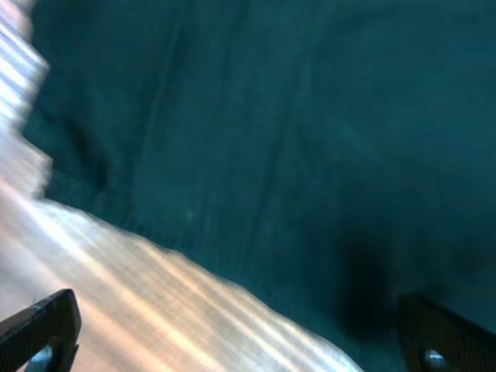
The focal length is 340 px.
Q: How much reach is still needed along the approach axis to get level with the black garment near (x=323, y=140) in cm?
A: around 6.6cm
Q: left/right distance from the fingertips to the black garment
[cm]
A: right by 3.4cm
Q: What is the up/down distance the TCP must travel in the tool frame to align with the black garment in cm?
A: up by 2.9cm
